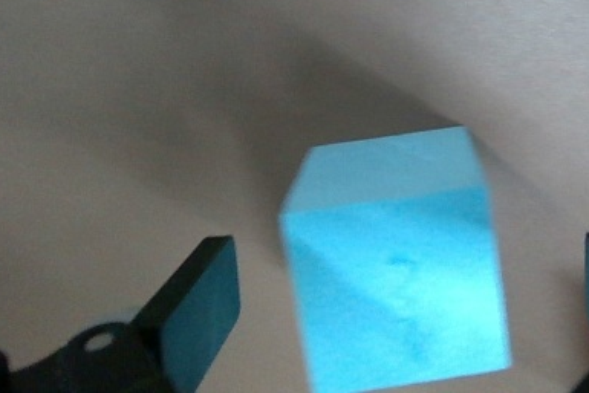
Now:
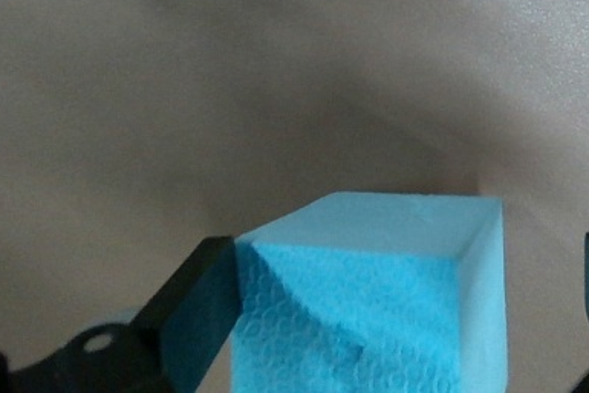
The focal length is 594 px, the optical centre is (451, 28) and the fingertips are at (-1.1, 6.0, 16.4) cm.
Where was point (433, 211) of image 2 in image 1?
[424, 149]
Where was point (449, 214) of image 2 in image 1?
[440, 149]
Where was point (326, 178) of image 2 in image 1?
[301, 132]
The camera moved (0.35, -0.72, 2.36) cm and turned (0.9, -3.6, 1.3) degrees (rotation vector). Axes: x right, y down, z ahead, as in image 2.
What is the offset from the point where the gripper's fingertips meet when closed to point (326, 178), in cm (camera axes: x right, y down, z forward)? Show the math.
Match in image 1: (301, 132)
Lens distortion: small
Corrected for the turn = (301, 132) rotated by (-0.9, 3.6, -1.3) degrees = (342, 143)
Shift in y = 143 - 178 = -35 px
Pixels from centre = 143 - 28 = 115 px
Depth = (focal length × move down - pixels from centre × move ahead) / shift = (594 × (-0.72) - 115 × 2.36) / (-35) = (-427.68 - 271.4) / (-35) = -699.08 / (-35) = 20.0 cm
Right of the camera = (x - centre x) × depth / focal length = (326 - 451) × 20.0 / 594 = -4.2 cm
Down from the camera = (y - centre y) × depth / focal length = (178 - 28) × 20.0 / 594 = 5.1 cm
Offset = (right, down, depth) - fingertips = (-4.2, 5.1, 20.0) - (-1.1, 6.0, 16.4) = (-3.1, -0.9, 3.6) cm
Would the fingertips close on that exact spot? no
